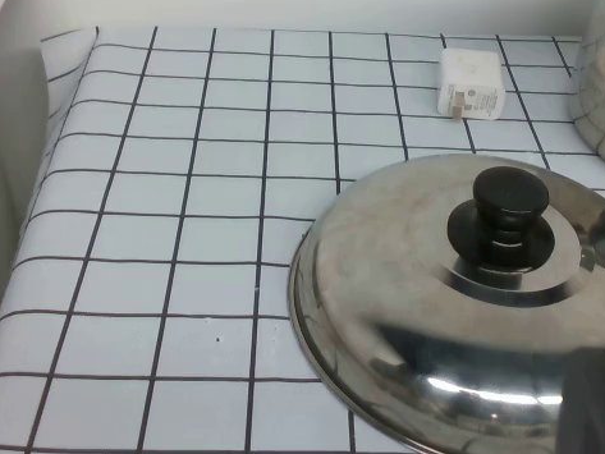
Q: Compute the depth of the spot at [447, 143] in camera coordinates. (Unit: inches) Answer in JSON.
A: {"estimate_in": 21.0}
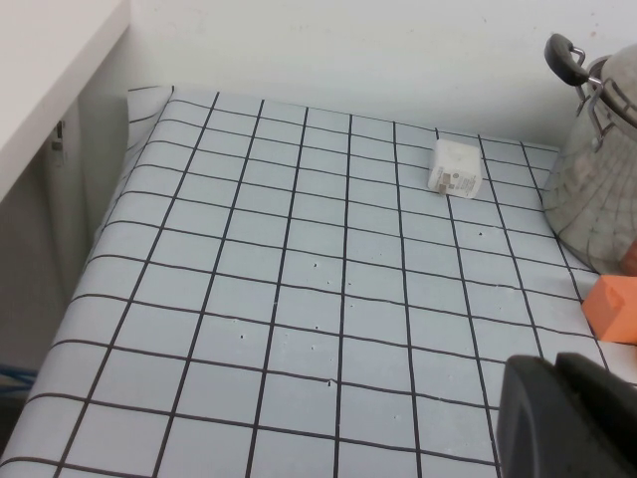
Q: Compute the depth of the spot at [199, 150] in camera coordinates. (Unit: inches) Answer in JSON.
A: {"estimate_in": 21.8}
